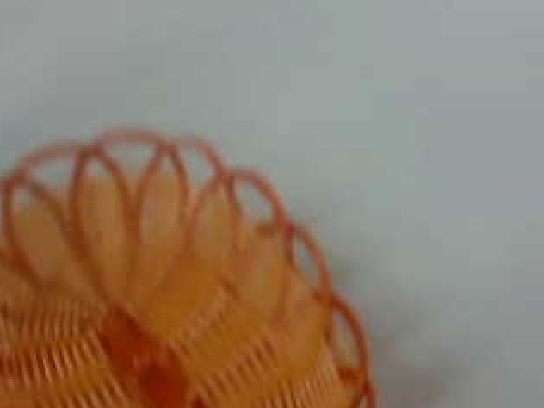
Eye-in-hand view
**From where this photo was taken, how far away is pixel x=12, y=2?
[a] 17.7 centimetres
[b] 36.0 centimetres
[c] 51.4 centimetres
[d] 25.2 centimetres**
[c] 51.4 centimetres

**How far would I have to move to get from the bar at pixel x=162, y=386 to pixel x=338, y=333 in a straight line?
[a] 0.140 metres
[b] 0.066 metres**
[b] 0.066 metres

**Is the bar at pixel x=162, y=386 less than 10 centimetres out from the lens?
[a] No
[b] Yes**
[a] No

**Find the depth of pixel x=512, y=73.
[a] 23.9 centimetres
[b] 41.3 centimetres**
[b] 41.3 centimetres

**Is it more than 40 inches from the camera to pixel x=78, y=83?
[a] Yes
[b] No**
[b] No

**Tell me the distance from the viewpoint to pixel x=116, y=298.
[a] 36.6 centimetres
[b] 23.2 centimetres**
[a] 36.6 centimetres

